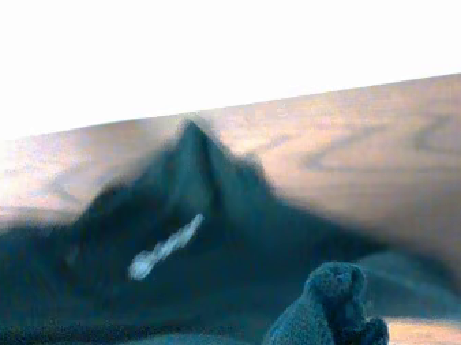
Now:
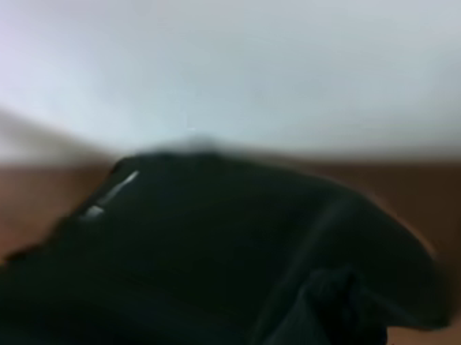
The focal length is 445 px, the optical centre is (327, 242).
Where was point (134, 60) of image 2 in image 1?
out of view
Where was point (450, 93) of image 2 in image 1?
out of view
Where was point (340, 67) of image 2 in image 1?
out of view
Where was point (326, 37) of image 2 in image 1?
out of view
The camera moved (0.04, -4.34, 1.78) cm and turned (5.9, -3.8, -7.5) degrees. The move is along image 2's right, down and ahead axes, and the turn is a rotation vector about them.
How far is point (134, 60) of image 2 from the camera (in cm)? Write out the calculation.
Match in image 1: out of view, so can't triangulate
Depth by eye ~ 45.9 cm
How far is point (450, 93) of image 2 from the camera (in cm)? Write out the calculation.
Match in image 1: out of view, so can't triangulate
Depth by eye ~ 42.2 cm
